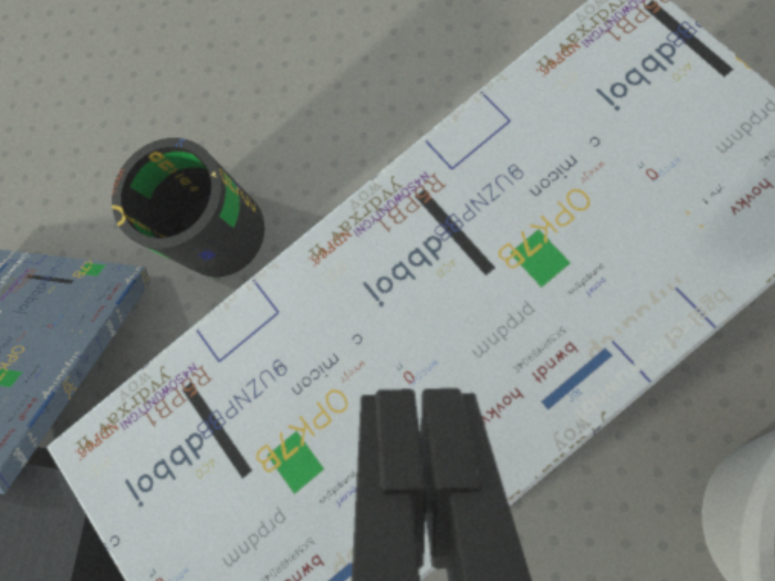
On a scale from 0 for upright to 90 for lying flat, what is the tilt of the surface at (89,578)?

0 deg.

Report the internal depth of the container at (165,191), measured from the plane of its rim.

5 cm.

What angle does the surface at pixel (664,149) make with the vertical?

90 deg.

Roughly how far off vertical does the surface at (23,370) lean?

54 deg.

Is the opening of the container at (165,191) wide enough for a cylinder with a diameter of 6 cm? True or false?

False.

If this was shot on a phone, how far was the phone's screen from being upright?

75 deg.

